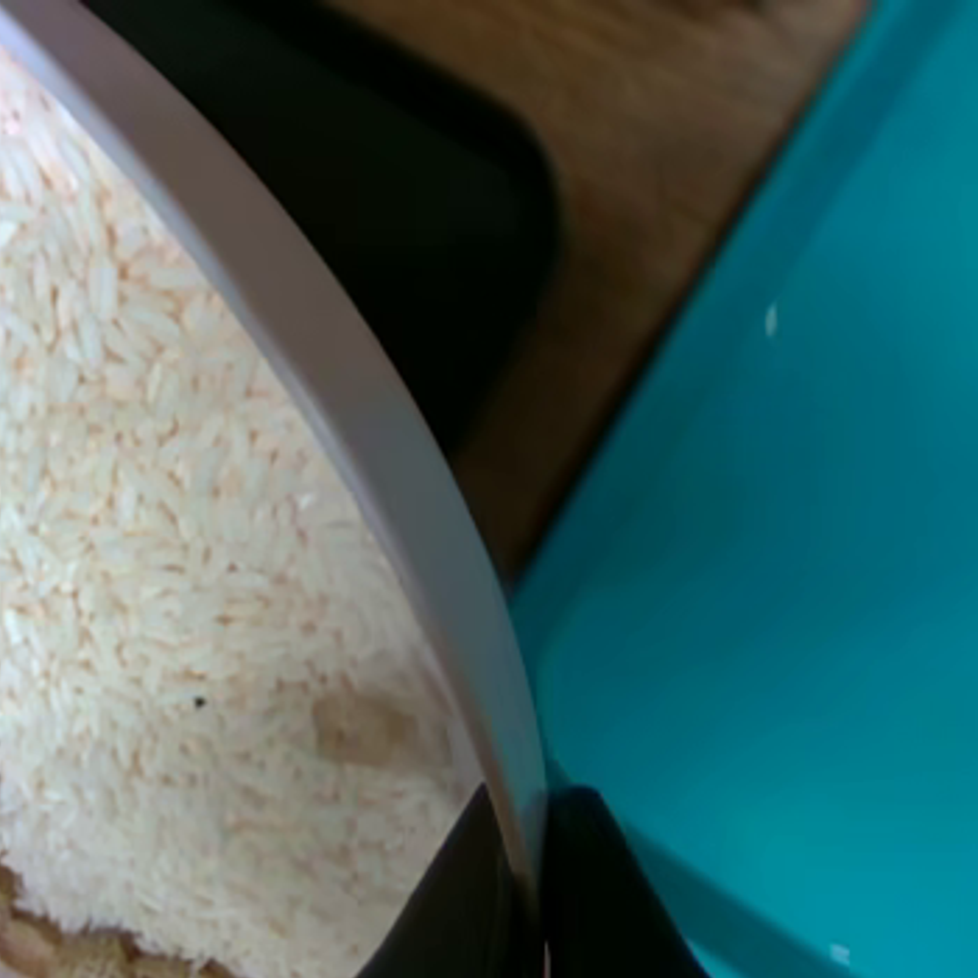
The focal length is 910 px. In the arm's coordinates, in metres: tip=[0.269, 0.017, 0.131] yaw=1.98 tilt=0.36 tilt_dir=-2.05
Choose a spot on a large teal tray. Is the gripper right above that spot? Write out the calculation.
Large teal tray: at (973, 599)
Where the gripper would land: (660, 548)
Gap right in the picture ≈ 0.073 m
Gap up in the picture ≈ -0.007 m
Picture right, in the arm's axes = (cos(yaw), sin(yaw)) = (cos(1.98), sin(1.98)) = (-0.398, 0.917)
Picture up, in the arm's axes = (-sin(yaw), cos(yaw)) = (-0.917, -0.398)
Move = gap right × picture right + gap up × picture up = 0.073 × (-0.398, 0.917) + (-0.007) × (-0.917, -0.398) = (-0.023, 0.070) m
Goal = tip + move = (0.269, 0.017) + (-0.023, 0.070) = (0.246, 0.087) m
Length of the move = √((-0.023)² + 0.070²) = 0.074 m
Lined up (within 0.02 m)? 0.074 ≥ 0.02, so no
